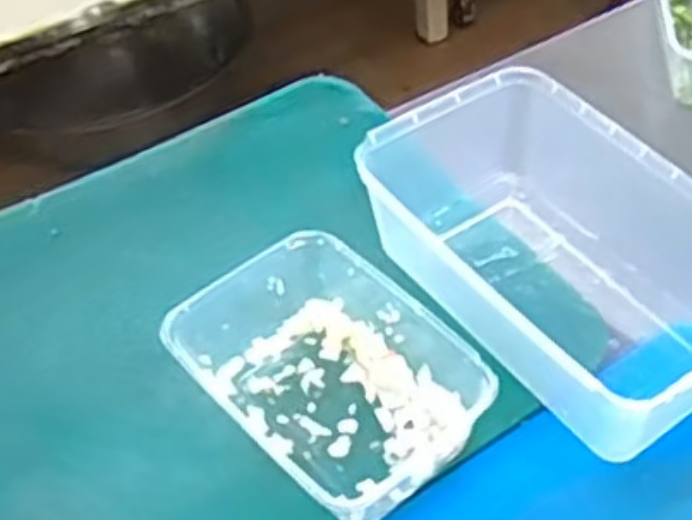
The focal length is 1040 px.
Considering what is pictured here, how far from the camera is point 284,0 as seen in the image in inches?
89.44

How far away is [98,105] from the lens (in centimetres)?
202.9

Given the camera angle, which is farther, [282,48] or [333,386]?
[282,48]

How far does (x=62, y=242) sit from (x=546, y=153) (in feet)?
1.067

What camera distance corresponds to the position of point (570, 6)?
2.045 metres

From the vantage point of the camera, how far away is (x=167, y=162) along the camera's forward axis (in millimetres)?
764

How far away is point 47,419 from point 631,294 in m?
0.360

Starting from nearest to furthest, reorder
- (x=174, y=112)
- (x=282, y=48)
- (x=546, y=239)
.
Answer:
(x=546, y=239) → (x=174, y=112) → (x=282, y=48)

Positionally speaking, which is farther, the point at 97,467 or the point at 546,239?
the point at 546,239

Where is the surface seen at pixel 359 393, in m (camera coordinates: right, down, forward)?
(0.009, 0.078, 0.617)

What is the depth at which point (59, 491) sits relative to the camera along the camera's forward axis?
597mm

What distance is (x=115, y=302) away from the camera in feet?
2.259

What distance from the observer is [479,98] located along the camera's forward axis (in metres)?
0.686

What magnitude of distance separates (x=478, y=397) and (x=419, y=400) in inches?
1.82

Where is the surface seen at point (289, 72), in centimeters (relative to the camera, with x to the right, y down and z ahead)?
(-11.9, -41.0, 230.5)

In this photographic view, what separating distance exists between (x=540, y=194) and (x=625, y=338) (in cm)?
12.4

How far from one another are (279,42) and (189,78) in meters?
0.301

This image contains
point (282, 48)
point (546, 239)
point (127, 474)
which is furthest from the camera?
point (282, 48)

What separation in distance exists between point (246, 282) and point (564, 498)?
0.224 m

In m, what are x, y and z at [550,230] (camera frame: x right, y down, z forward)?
(0.137, -0.020, 0.685)

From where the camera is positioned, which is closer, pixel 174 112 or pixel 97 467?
pixel 97 467

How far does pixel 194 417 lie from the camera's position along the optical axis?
2.031 feet

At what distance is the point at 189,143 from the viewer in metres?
0.774
